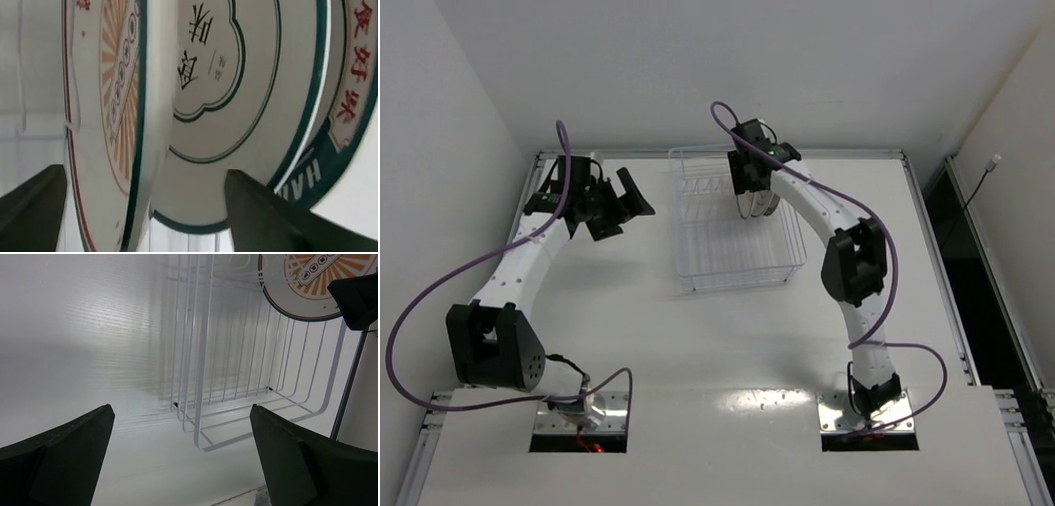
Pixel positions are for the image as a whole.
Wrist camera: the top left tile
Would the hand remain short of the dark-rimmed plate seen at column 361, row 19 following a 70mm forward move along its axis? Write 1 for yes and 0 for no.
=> 0
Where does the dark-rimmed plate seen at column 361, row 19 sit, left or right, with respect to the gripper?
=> right
